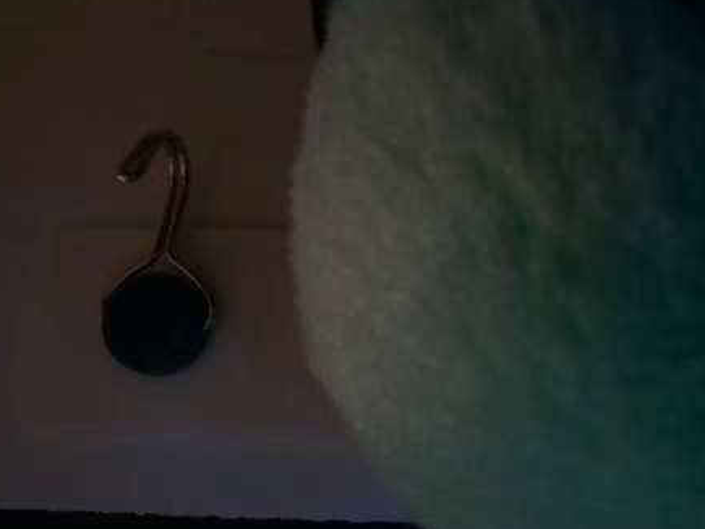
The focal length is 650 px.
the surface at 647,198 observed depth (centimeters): 7.2
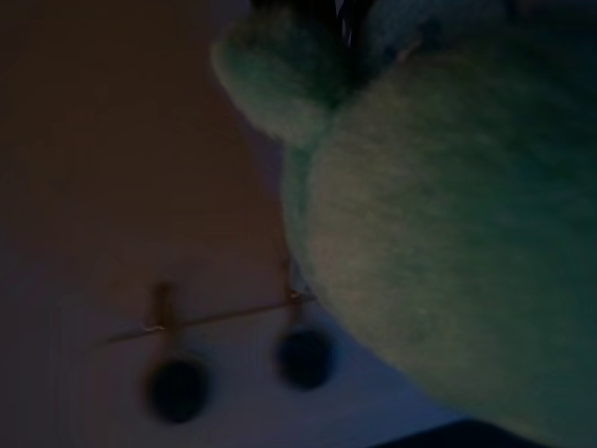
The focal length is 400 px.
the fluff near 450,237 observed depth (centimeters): 6.8
